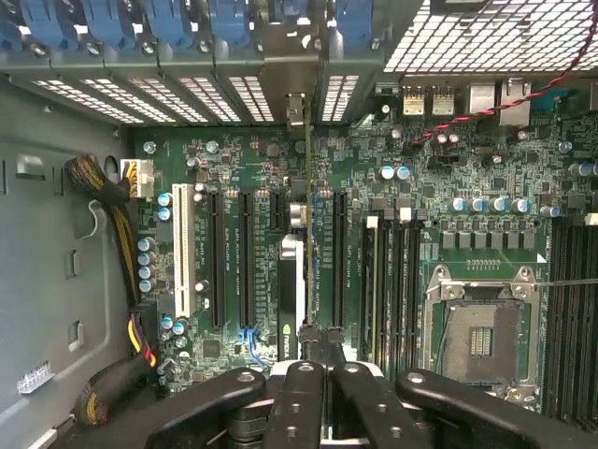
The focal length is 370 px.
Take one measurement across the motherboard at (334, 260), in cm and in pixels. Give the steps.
Real size ≈ 27.1 cm
Edge pixels: (139, 260), (550, 260)
Size in the image = 550 − 139 = 411 px
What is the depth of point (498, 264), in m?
0.24
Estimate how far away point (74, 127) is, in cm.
19.1
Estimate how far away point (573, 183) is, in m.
0.24
